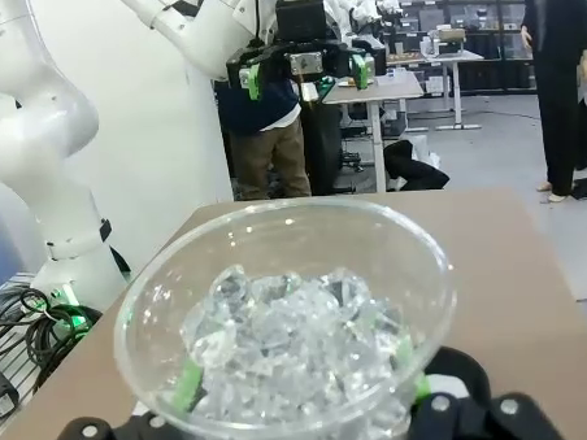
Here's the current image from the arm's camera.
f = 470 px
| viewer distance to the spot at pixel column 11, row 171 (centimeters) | 62.8 |
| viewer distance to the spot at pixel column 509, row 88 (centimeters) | 547.5 |
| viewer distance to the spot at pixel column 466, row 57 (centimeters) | 431.4 |
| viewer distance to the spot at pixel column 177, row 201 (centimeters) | 190.4 |
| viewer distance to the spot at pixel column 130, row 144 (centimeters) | 180.6 |
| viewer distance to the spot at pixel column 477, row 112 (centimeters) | 516.2 |
